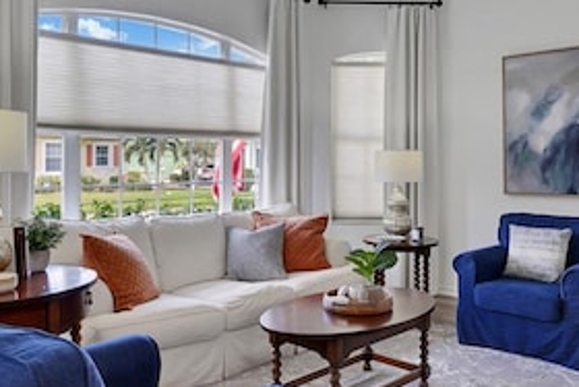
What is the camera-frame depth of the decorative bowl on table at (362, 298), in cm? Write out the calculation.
Edges: (321, 300), (393, 300)
Physical size across the view ≈ 36.5 cm
Size in pixels = 393 - 321 = 72 px
Focal length ≈ 610 px
Distance = focal length × physical size / size in pixels = 610 × 36.5 / 72 = 309.2 cm
